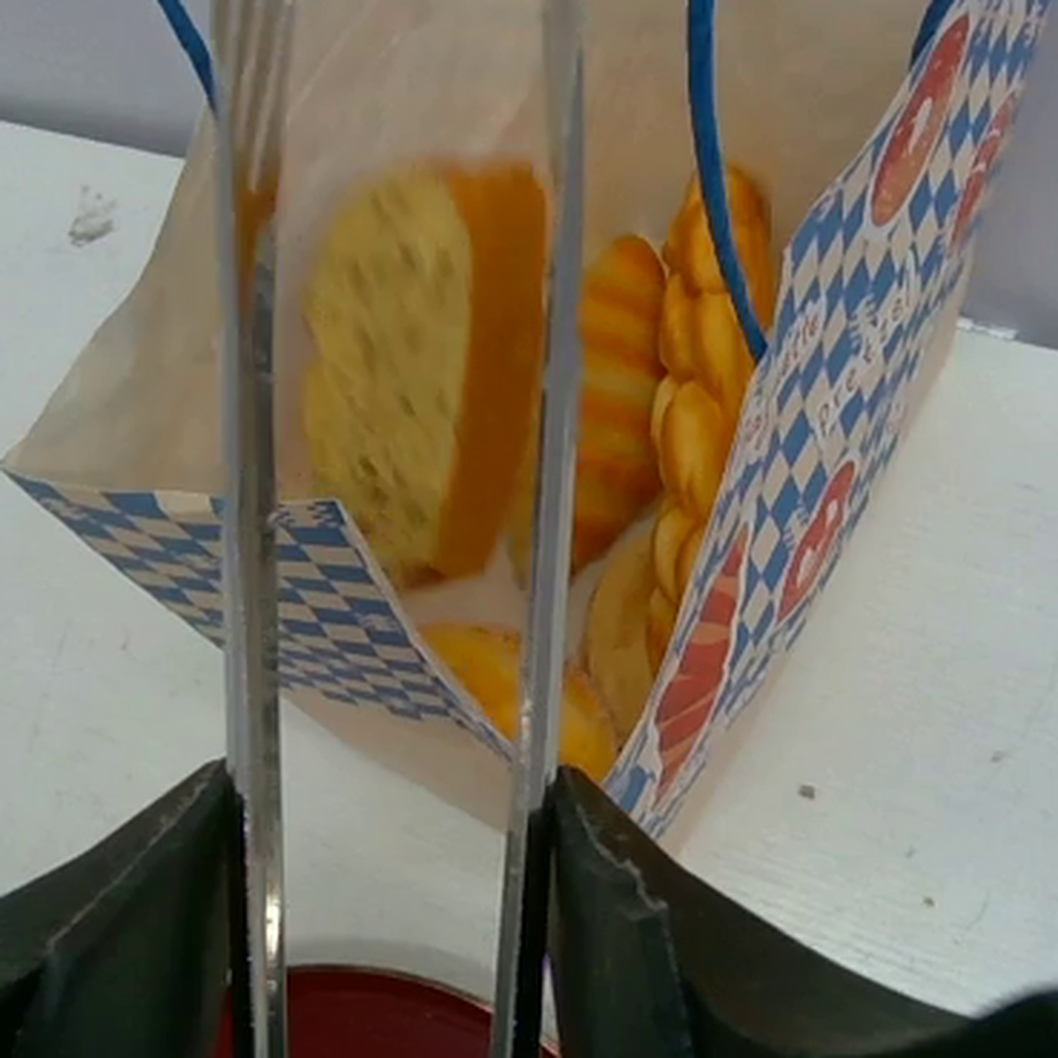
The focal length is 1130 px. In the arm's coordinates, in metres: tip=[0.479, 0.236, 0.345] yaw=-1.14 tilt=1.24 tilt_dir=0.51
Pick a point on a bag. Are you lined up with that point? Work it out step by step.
Bag: at (870, 75)
Going straight down, the gripper lands at: (600, 975)
Gap right in the image ≈ 0.106 m
Gap up in the image ≈ 0.246 m
Image right, in the arm's axes = (cos(yaw), sin(yaw)) = (cos(-1.14), sin(-1.14)) = (0.418, -0.909)
Image up, in the arm's axes = (-sin(yaw), cos(yaw)) = (0.909, 0.418)
Move = gap right × image right + gap up × image up = 0.106 × (0.418, -0.909) + 0.246 × (0.909, 0.418) = (0.268, 0.006) m
Goal = tip + move = (0.479, 0.236) + (0.268, 0.006) = (0.747, 0.242) m
Length of the move = √(0.268² + 0.006²) = 0.268 m
Lined up (within 0.02 m)? 0.268 ≥ 0.02, so no
